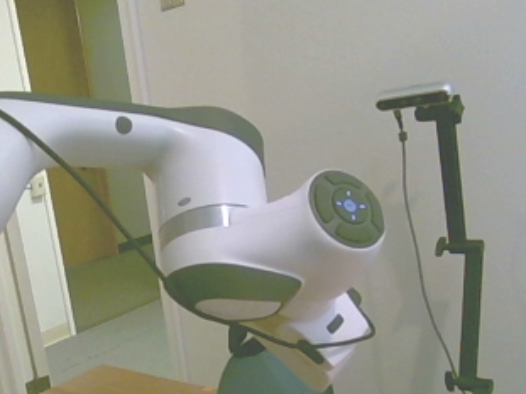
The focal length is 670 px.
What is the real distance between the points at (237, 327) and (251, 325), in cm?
4.4
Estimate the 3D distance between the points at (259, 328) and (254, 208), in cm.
21.7
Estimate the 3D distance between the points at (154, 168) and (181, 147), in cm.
3.4
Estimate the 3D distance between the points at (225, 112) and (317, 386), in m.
0.302
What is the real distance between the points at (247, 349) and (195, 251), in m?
0.288
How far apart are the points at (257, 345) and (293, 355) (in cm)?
6.7
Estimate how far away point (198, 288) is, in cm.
51.2
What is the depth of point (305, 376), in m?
0.700
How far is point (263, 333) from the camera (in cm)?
70.4
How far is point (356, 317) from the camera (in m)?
0.641
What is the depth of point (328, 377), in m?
0.655
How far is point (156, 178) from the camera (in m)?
0.565
